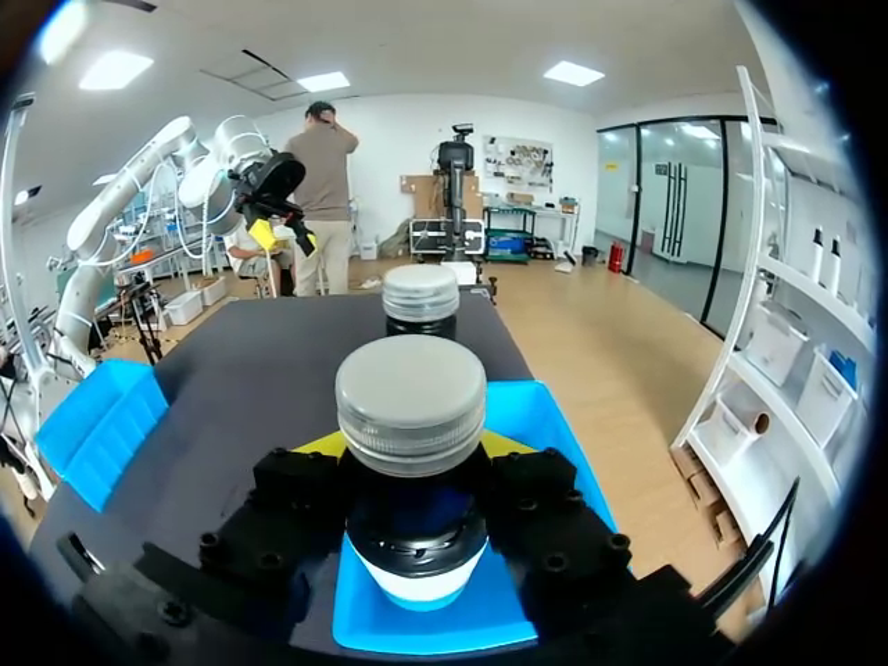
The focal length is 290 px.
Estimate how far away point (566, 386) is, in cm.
153.7
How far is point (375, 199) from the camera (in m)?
3.937
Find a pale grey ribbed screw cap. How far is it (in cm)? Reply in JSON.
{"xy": [414, 400], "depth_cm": 7.3}
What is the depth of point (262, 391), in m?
0.362
